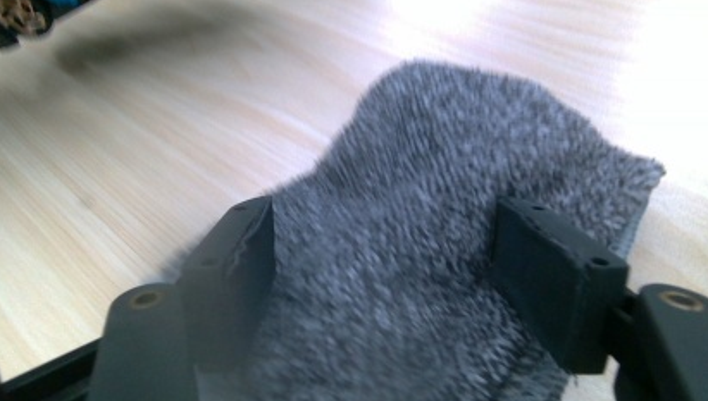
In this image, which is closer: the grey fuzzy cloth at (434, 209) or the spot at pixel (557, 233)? the spot at pixel (557, 233)
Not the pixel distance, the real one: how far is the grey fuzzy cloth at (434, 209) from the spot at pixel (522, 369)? 5.3 cm
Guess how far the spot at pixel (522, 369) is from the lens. 8.9 cm
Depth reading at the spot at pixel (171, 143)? 16.2 cm
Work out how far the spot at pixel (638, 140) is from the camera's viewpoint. 14.8 cm
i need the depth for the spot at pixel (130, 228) 14.0 cm
